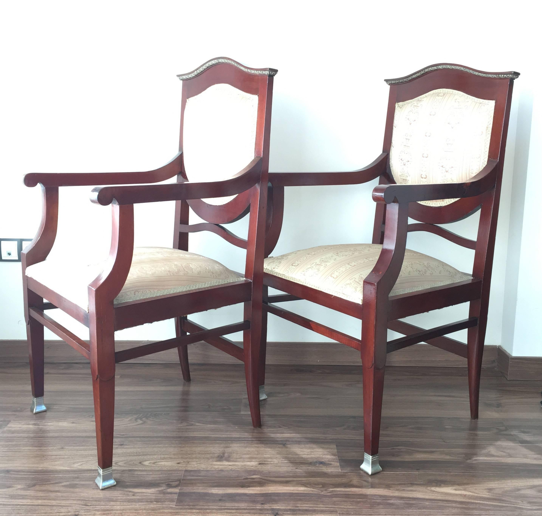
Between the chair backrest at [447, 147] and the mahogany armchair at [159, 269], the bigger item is the mahogany armchair.
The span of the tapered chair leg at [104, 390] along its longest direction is 0.4 m.
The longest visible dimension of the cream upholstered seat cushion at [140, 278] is 0.5 m.
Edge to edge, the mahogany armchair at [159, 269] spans 0.6 m.
